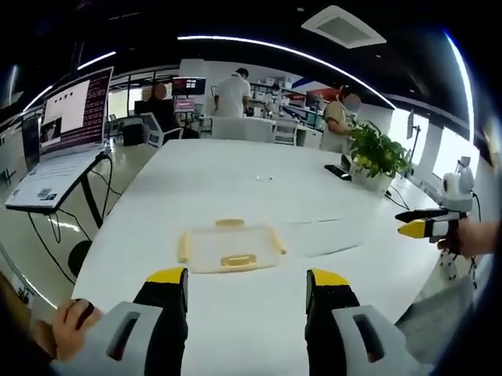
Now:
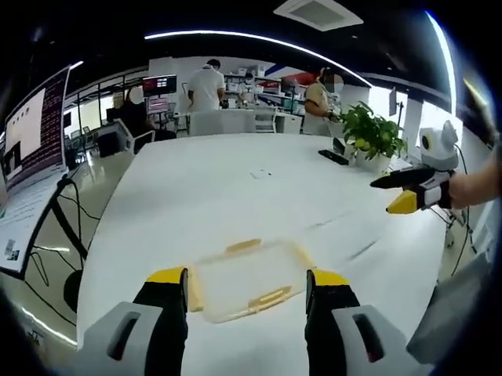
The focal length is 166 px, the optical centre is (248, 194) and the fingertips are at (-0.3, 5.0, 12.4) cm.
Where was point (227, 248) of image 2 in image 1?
[215, 222]
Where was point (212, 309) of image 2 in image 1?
[195, 263]
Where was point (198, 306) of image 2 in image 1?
[185, 257]
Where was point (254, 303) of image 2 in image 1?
[224, 261]
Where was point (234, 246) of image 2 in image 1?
[222, 221]
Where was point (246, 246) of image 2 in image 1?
[232, 225]
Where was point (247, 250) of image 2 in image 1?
[232, 228]
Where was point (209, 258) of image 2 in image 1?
[201, 229]
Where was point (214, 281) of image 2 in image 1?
[201, 244]
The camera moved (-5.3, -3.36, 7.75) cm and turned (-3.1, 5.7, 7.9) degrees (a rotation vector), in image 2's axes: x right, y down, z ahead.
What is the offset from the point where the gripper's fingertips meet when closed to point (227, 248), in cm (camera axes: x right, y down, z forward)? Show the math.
Same point in image 1: (215, 222)
Lens distortion: small
With the camera's turn undone = (215, 222) rotated by (3.1, -5.7, -7.9) degrees = (201, 219)
Parallax in y = 219 - 248 = -29 px
Pixels from centre = 219 - 194 = 25 px
Depth = (focal length * move down - pixels from centre * move ahead) / parallax = (166 * (-3.36) - 25 * 7.75) / (-29) = (-557.76 - 193.75) / (-29) = -751.51 / (-29) = 25.9 cm
Right of the camera: about -3.4 cm
Down from the camera: about 8.9 cm
Offset = (right, down, depth) - fingertips = (-3.4, 8.9, 25.9) - (-0.3, 5.0, 12.4) = (-3.1, 3.9, 13.5) cm
Would the fingertips close on that exact spot? no
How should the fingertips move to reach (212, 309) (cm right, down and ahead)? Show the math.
Same point in image 1: (195, 263)
Lens distortion: too large to triangulate
Depth by eye: about 18.0 cm
Right of the camera: about -4.7 cm
Down from the camera: about 15.4 cm
Offset = (right, down, depth) - fingertips = (-4.7, 15.4, 18.0) - (-0.3, 5.0, 12.4) = (-4.4, 10.4, 5.6) cm
Would the fingertips close on that exact spot? no
